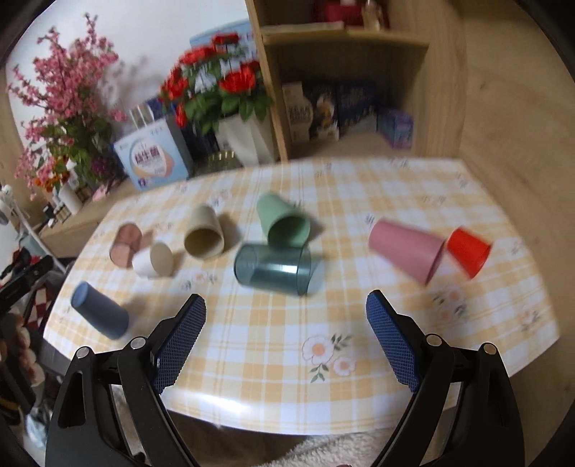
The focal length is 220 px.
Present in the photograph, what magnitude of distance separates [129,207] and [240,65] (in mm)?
575

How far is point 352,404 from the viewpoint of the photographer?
0.190 metres

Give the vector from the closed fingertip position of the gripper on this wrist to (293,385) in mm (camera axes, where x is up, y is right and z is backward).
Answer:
(-136, 10, -90)

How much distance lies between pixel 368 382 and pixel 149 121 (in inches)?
39.07

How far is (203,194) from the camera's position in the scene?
1.842 ft

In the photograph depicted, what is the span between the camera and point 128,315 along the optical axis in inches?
12.68

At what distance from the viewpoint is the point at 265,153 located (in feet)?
1.981

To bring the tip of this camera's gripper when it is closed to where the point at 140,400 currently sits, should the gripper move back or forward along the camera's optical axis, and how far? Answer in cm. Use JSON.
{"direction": "back", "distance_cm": 8.7}

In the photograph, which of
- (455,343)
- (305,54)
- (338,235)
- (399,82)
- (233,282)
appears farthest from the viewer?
(305,54)

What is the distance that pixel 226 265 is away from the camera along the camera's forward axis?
37.1cm

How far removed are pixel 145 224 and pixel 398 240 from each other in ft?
1.936

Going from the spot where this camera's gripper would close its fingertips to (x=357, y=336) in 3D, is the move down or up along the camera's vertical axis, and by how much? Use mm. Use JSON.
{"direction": "down", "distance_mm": 85}

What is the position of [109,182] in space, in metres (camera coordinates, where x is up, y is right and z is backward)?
(0.303, -0.933, -0.891)

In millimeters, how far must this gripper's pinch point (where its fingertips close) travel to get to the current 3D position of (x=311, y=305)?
176

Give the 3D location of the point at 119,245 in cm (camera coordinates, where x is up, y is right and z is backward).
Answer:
(-1.4, -34.3, -37.1)

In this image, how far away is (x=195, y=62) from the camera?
33.9 centimetres

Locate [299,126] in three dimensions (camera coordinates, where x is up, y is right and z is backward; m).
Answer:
(0.393, 0.054, -0.706)

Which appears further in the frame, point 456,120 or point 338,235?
point 456,120

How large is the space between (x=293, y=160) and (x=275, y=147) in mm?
74

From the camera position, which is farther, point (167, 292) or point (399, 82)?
point (399, 82)

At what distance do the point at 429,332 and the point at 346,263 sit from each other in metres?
0.164

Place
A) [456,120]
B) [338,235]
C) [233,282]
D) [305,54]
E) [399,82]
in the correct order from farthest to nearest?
[305,54]
[399,82]
[456,120]
[338,235]
[233,282]

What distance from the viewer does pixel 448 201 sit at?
1.262ft

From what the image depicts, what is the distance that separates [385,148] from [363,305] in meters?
0.581

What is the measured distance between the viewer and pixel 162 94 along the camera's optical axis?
498mm

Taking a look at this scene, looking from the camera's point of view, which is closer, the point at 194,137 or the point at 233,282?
the point at 233,282

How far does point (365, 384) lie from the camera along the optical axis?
7.99 inches
